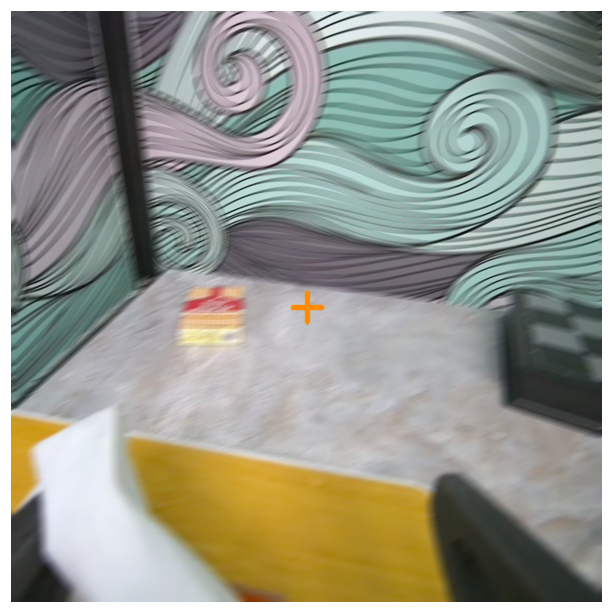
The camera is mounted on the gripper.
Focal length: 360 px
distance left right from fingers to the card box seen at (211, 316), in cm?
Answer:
left by 5.1
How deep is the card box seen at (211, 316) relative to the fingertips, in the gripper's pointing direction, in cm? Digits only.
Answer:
27.8
